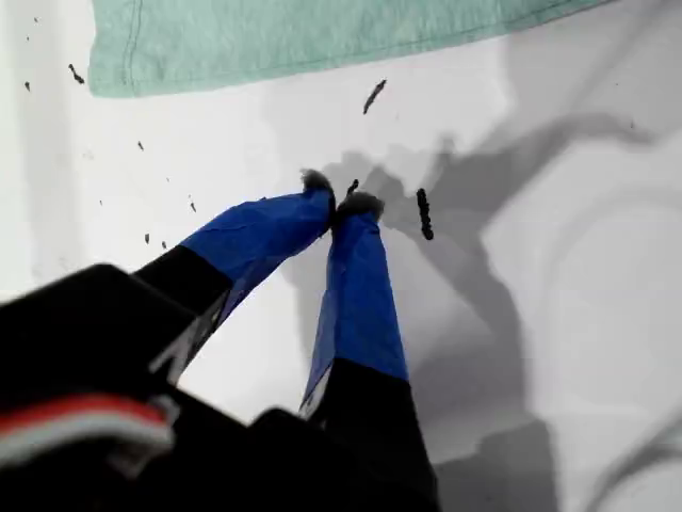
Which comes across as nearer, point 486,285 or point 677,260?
point 677,260

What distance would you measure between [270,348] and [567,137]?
0.473 feet

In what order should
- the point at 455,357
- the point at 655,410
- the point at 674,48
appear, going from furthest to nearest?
the point at 455,357
the point at 655,410
the point at 674,48

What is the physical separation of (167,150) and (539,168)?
6.07 inches

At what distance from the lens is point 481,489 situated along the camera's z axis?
7.67 inches

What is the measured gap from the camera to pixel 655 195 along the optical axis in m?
0.148

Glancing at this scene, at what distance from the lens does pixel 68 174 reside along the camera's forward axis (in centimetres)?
26.4

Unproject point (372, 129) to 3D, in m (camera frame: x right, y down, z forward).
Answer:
(0.012, -0.044, 0.183)

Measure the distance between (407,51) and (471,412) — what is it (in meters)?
0.127

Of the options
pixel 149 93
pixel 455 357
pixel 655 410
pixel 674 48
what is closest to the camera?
pixel 674 48

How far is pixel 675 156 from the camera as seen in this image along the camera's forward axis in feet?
0.472

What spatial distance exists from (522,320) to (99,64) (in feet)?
0.655

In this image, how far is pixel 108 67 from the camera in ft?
0.733

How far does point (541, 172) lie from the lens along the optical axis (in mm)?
161

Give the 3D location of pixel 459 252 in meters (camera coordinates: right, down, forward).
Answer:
(0.042, -0.001, 0.179)

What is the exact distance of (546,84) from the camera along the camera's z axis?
0.155m

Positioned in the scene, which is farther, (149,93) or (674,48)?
(149,93)

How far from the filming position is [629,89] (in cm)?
14.5

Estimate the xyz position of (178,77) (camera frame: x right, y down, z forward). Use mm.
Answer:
(-64, -72, 213)

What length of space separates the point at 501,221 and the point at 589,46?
55mm

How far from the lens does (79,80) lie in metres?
0.246

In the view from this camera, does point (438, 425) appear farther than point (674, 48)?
Yes
